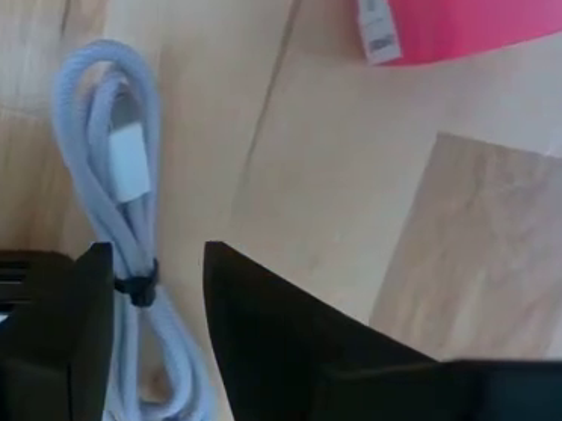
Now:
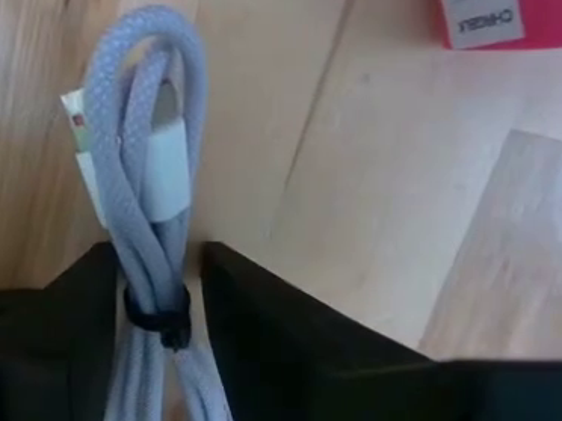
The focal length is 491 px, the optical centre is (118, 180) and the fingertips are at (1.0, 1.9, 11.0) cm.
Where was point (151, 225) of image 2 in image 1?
[118, 208]
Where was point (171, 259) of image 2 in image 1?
[137, 235]
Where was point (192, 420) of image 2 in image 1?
[169, 374]
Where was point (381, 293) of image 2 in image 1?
[334, 275]
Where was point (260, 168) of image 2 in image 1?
[221, 163]
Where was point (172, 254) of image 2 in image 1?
[139, 230]
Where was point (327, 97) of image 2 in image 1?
[274, 105]
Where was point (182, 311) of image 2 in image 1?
[149, 276]
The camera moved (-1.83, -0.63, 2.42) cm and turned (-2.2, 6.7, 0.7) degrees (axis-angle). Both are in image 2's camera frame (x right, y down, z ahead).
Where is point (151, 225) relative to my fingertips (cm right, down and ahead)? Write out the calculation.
Same point in image 1: (118, 208)
Lens distortion: small
Without the rotation = (118, 208) rotated by (2.2, -6.7, -0.7) degrees = (61, 190)
Shift in x = 61 − 151 = -90 px
Pixels from centre = 61 − 118 = -57 px
Depth = (focal length × move right − pixels from centre × move ahead) ÷ shift = (491 × (-1.83) − (-57) × 2.42) ÷ (-90) = (-898.53 − (-137.94)) ÷ (-90) = -760.59 ÷ (-90) = 8.5 cm
Right of the camera = (x − centre x) × depth ÷ focal length = (151 − 118) × 8.5 ÷ 491 = 0.6 cm
Down from the camera = (y − centre y) × depth ÷ focal length = (225 − 180) × 8.5 ÷ 491 = 0.8 cm
Offset = (right, down, depth) − fingertips = (0.6, 0.8, 8.5) − (1.0, 1.9, 11.0) = (-0.4, -1.1, -2.5) cm
Would closing now pinch that exact spot? no
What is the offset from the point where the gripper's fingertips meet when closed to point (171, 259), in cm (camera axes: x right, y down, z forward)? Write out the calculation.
Same point in image 1: (137, 235)
Lens distortion: small
Without the rotation = (137, 235) rotated by (2.2, -6.7, -0.7) degrees = (80, 216)
Shift in x = 80 − 171 = -91 px
Pixels from centre = 80 − 118 = -38 px
Depth = (focal length × move right − pixels from centre × move ahead) ÷ shift = (491 × (-1.83) − (-38) × 2.42) ÷ (-91) = (-898.53 − (-91.96)) ÷ (-91) = -806.57 ÷ (-91) = 8.9 cm
Right of the camera = (x − centre x) × depth ÷ focal length = (171 − 118) × 8.9 ÷ 491 = 1.0 cm
Down from the camera = (y − centre y) × depth ÷ focal length = (259 − 180) × 8.9 ÷ 491 = 1.4 cm
Offset = (right, down, depth) − fingertips = (1.0, 1.4, 8.9) − (1.0, 1.9, 11.0) = (0.0, -0.5, -2.1) cm
Would closing now pinch that exact spot? maybe
